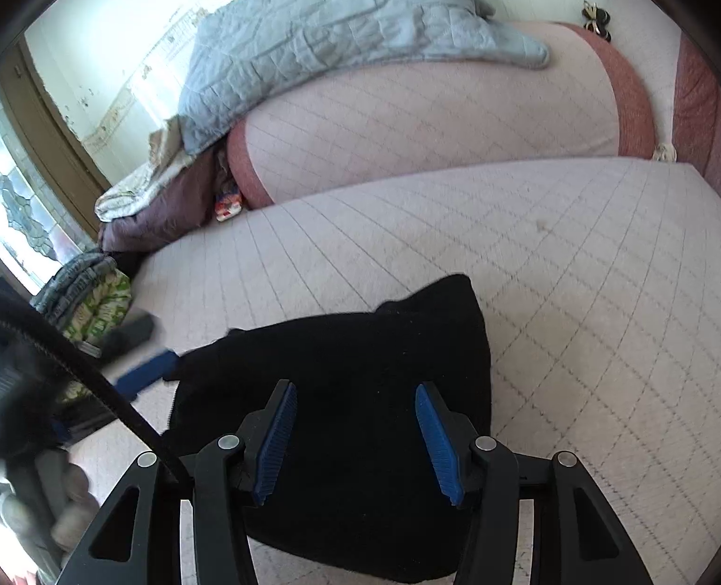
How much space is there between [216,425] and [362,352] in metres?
0.104

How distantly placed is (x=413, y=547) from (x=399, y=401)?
7.3 centimetres

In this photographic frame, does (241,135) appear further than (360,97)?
Yes

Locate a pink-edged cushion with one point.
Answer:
(429,128)

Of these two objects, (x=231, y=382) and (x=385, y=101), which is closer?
(x=231, y=382)

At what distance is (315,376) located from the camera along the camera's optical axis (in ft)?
0.484

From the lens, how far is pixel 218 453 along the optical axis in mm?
66

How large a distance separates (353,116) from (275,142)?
0.497 ft

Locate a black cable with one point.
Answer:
(100,387)

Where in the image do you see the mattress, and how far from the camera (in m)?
[569,269], 0.189 m

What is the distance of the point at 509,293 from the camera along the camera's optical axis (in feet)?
0.659

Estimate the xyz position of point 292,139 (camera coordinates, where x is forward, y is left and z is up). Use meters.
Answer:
(0.432, 0.112, 0.260)

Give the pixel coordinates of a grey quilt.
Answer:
(335,39)

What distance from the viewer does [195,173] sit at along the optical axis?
1.626 ft

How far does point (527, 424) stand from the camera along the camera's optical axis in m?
0.137

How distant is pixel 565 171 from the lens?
0.274 meters

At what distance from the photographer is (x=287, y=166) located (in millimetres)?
467

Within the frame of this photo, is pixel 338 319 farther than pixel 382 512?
Yes

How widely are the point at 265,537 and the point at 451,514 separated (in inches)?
3.78

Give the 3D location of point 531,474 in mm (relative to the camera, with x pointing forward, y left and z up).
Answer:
(62, -51, -53)

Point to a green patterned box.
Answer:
(100, 311)

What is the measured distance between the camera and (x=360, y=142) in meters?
0.405
